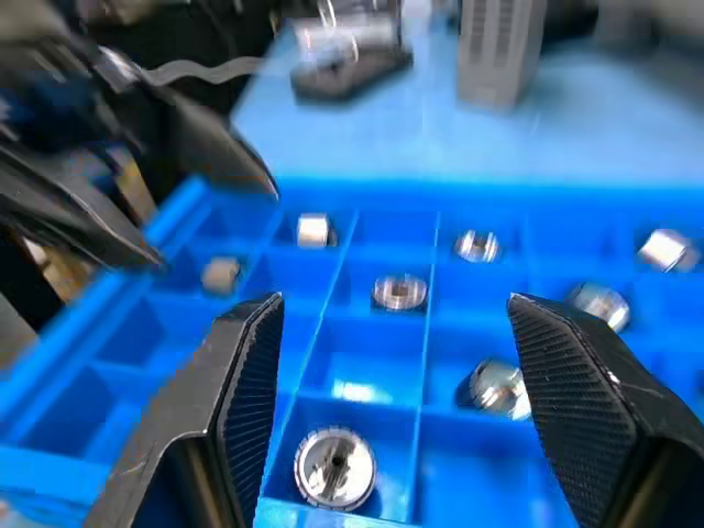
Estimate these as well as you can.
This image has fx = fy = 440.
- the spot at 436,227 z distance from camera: 26.4 centimetres
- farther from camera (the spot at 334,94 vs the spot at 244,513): The spot at 334,94
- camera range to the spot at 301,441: 18.6 centimetres
